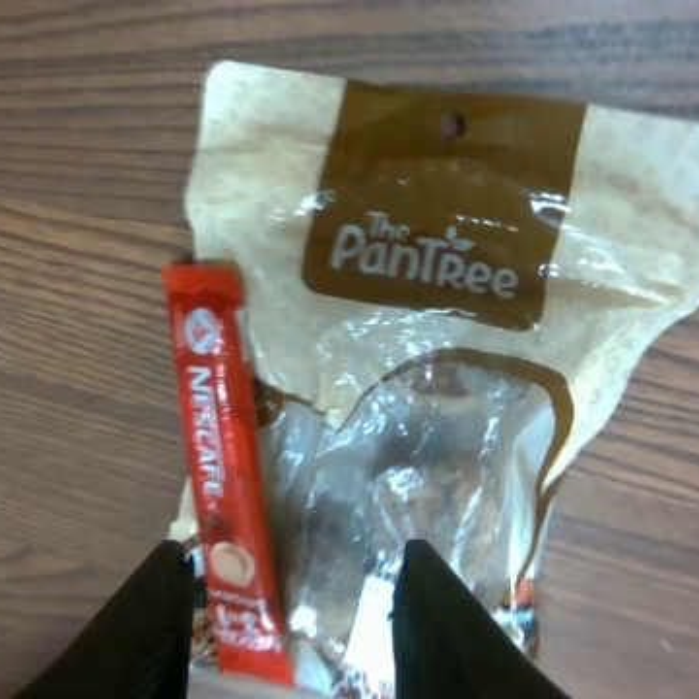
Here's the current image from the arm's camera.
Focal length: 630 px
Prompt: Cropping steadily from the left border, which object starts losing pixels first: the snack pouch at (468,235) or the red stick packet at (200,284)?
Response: The red stick packet

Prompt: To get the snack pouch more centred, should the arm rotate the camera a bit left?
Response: No

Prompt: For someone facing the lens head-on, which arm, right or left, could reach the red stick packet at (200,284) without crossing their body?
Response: Right

